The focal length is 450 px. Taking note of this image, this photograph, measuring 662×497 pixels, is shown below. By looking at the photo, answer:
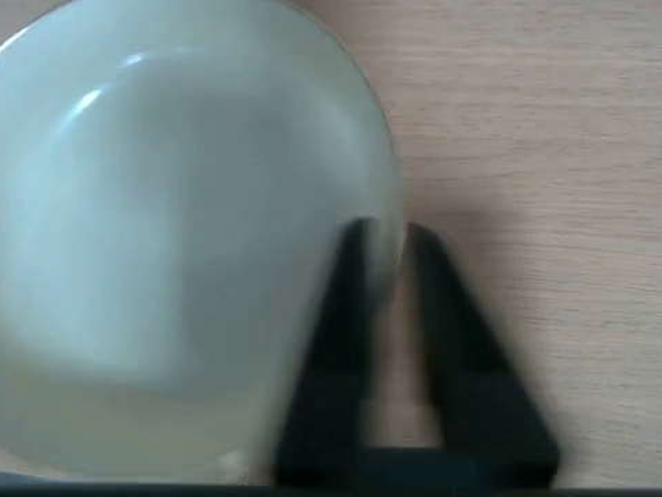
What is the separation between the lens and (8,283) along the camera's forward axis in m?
0.170

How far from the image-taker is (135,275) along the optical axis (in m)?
0.173

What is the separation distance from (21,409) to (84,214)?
0.070 metres

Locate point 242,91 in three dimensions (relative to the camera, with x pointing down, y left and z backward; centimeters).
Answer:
(-5.7, 3.2, -16.7)

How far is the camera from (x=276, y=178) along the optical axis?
0.543 feet

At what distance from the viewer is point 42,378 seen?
16.4 centimetres

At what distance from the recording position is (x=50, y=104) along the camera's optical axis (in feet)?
0.568

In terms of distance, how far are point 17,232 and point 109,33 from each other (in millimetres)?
81

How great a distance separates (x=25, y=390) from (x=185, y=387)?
5.4 centimetres

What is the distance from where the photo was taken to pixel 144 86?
173mm

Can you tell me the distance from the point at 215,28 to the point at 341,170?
2.70 inches

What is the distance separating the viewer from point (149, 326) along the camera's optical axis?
16.8cm

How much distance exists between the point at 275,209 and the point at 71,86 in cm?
9.1

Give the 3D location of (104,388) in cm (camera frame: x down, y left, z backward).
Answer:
(5.0, 8.1, -16.5)

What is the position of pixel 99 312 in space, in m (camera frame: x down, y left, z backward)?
(0.024, 0.086, -0.172)

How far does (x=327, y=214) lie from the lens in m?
0.158

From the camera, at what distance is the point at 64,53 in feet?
0.551
